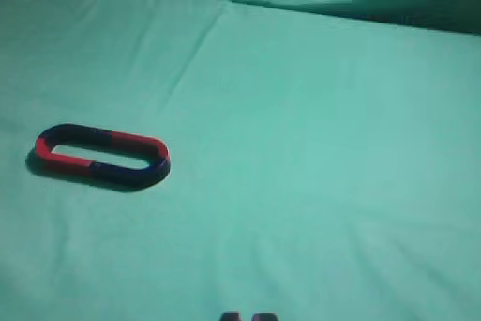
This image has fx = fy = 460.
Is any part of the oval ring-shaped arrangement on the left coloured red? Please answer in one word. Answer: Yes
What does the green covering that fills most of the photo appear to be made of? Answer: Fabric or cloth
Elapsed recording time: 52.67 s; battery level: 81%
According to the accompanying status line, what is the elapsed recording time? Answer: 52.67 s
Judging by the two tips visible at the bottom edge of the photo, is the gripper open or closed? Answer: The gripper appears to be slightly open, with a gap between its tips.
